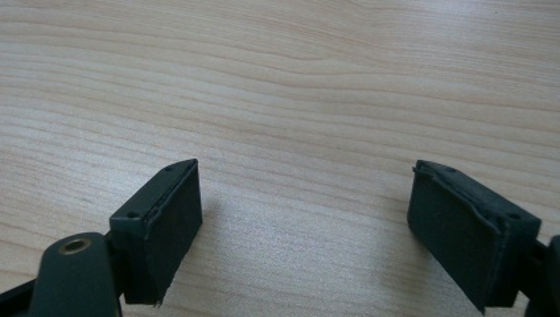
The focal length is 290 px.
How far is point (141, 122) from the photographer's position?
126mm

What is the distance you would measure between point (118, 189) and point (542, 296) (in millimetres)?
127

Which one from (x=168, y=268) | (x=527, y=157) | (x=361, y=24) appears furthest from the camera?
(x=361, y=24)

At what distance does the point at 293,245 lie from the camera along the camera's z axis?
102 mm

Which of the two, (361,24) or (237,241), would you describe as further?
(361,24)

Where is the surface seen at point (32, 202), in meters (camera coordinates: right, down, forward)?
(-0.094, 0.017, 0.108)

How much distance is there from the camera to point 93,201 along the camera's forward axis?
109 millimetres

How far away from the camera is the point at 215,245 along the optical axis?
0.336ft

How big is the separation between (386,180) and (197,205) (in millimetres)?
72

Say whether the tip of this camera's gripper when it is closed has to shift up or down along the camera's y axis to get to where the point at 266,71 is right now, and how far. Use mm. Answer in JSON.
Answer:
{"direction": "up", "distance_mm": 48}

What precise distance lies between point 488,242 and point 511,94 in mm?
109

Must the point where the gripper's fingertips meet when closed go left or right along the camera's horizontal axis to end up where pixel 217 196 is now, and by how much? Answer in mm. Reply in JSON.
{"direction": "left", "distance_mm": 33}

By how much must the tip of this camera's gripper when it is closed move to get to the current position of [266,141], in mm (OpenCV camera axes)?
(-15, -13, 9)

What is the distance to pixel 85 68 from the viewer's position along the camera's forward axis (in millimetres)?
141

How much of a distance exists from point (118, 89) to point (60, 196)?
5.4 centimetres

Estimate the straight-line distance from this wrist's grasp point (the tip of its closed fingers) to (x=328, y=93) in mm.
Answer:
44

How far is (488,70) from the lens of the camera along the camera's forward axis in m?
0.139

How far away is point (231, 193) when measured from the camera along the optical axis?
0.111 metres

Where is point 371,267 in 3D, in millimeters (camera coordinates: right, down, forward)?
(32, 38, 98)

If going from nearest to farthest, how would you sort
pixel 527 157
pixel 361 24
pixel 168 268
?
pixel 168 268 < pixel 527 157 < pixel 361 24

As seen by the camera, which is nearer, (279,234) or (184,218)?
(184,218)

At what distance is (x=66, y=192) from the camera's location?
4.35 inches

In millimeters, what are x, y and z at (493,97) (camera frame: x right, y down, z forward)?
(99, -28, 132)

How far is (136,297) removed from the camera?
64 mm

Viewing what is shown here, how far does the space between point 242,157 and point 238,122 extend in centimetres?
1.8

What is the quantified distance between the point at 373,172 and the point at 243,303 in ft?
0.223

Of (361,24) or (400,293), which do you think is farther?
(361,24)
